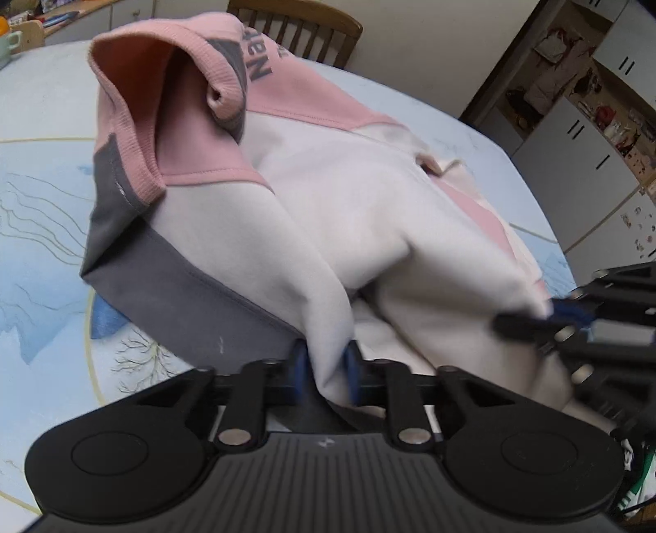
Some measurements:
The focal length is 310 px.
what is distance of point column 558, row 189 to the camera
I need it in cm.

around 162.5 centimeters

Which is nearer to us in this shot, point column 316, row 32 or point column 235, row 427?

point column 235, row 427

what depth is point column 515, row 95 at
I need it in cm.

around 203.4 centimeters

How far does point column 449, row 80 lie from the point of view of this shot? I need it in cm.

around 95.1 centimeters

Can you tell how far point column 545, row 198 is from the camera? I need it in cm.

around 173.5 centimeters

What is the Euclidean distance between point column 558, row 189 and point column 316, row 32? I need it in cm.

around 185.9 centimeters

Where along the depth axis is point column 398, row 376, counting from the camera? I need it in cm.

around 9.0 centimeters

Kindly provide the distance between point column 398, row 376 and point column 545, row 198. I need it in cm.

around 232.2 centimeters

